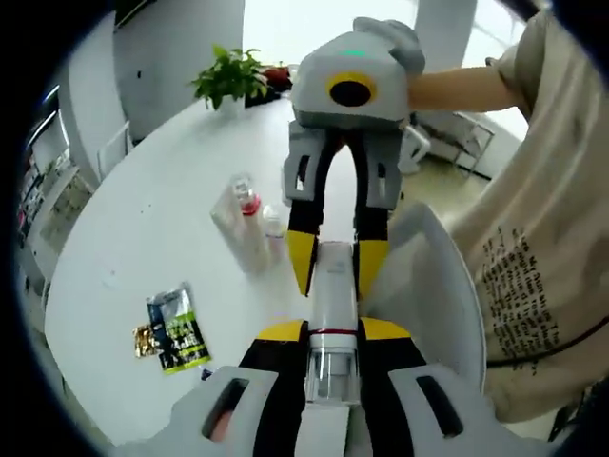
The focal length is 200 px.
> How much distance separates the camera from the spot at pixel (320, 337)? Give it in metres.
Approximately 0.096 m
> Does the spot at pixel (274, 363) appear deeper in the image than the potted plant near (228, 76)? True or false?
False
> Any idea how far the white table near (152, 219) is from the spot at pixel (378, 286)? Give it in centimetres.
Approximately 57.0 cm
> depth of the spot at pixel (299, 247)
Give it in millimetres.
Approximately 136 mm
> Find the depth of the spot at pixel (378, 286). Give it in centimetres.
Approximately 34.0 cm
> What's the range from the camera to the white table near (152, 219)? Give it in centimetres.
Approximately 39.1 cm
